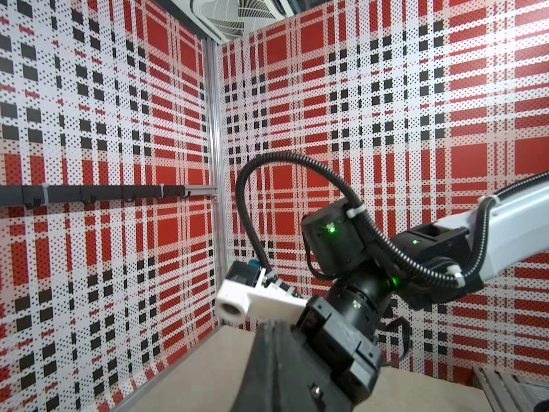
1. Estimate, in the real 3D scene, the distance from the spot at pixel 380,246 to the spot at pixel 295,90. Report lengths in mm.
601 millimetres
2. 2000 millimetres: is the spot at pixel 295,90 farther than that from the camera? Return a boolean.
False
3. Distance of the spot at pixel 213,141 from the lens in mm?
819 millimetres
